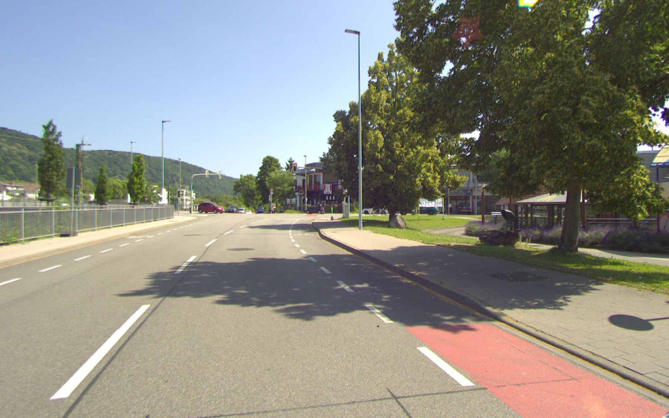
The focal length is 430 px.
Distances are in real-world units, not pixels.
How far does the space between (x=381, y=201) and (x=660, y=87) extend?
20.6 m

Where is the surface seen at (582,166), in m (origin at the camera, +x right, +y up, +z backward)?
(4.85, 0.80, -8.33)

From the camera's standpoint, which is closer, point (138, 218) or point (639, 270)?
point (639, 270)

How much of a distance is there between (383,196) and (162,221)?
18.1 m

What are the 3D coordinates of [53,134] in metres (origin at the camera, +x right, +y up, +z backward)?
(-14.16, 3.63, -21.41)

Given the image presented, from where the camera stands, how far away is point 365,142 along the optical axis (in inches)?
1065

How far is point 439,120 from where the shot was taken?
38.3 ft

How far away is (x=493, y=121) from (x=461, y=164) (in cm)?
232

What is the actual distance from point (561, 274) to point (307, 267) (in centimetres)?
532

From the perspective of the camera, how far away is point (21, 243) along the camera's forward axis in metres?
15.3

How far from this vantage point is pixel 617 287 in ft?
22.0

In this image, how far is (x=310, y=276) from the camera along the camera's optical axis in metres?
8.73

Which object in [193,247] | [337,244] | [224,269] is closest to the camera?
[224,269]

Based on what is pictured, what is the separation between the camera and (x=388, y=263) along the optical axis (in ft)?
34.0

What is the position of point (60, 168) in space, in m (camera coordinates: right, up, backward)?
(-13.68, 1.96, -21.22)

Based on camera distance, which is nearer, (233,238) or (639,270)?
(639,270)

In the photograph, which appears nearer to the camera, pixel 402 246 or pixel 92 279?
pixel 92 279

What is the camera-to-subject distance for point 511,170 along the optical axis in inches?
414

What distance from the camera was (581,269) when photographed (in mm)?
8151

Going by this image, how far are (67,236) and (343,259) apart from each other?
13.8 meters

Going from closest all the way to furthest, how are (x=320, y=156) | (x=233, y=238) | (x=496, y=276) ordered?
(x=496, y=276) → (x=233, y=238) → (x=320, y=156)

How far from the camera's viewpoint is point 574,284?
7.04m

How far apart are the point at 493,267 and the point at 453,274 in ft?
3.91
